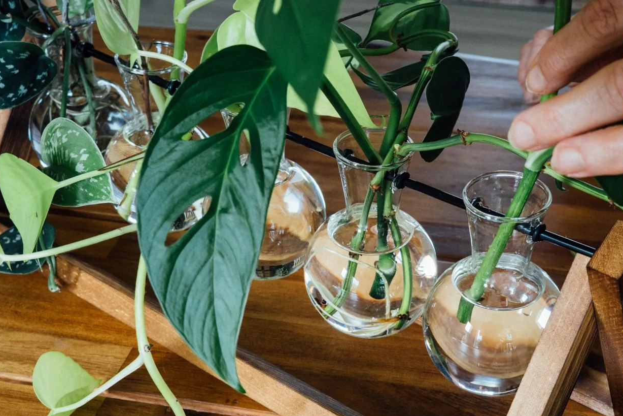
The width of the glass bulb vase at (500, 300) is 2.3 inches.
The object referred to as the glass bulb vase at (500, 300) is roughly 4.2 inches long.
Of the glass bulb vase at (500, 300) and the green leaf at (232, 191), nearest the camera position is the green leaf.
